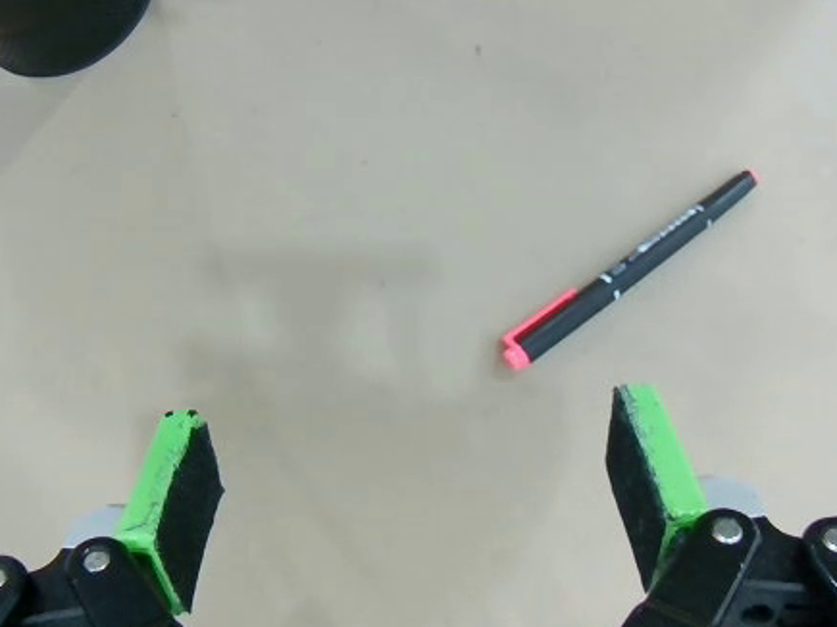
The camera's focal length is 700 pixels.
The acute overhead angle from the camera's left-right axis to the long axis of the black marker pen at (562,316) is 34 degrees.
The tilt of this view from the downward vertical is 9 degrees.
